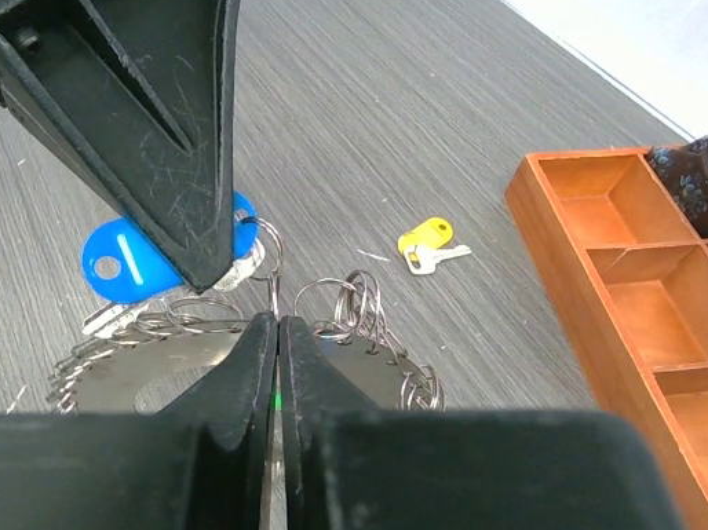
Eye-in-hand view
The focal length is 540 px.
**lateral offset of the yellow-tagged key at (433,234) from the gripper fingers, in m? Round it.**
Something like 0.11 m to the right.

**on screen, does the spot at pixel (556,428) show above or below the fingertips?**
The spot at pixel (556,428) appears below the fingertips in the camera image.

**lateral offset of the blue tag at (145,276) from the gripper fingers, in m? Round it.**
Something like 0.03 m to the left.

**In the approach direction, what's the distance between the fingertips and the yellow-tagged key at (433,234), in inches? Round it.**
8 in or so.

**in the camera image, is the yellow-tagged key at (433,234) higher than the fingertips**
Yes.

